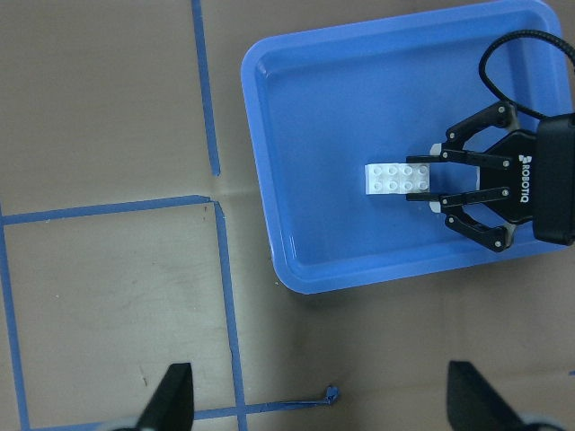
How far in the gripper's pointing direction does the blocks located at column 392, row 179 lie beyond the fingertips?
11.2 inches
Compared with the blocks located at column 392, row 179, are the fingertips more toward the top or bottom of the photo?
Bottom
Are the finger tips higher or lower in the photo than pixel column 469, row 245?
Lower
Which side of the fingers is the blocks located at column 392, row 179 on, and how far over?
Right 3.7 inches
